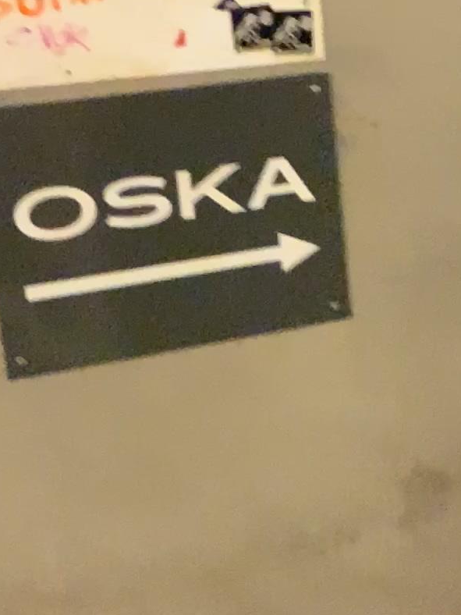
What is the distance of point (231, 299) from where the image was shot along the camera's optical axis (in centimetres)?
194

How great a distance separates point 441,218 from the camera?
203 cm

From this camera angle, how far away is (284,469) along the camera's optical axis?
203cm

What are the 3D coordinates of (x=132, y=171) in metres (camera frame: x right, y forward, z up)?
(-0.15, 1.86, 0.20)

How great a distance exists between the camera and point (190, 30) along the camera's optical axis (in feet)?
6.04

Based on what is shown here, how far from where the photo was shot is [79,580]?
76.9 inches

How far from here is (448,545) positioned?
2148 millimetres

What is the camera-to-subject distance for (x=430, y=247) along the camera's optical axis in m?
2.03

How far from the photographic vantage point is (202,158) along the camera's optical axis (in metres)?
1.89

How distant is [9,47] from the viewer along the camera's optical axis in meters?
1.77
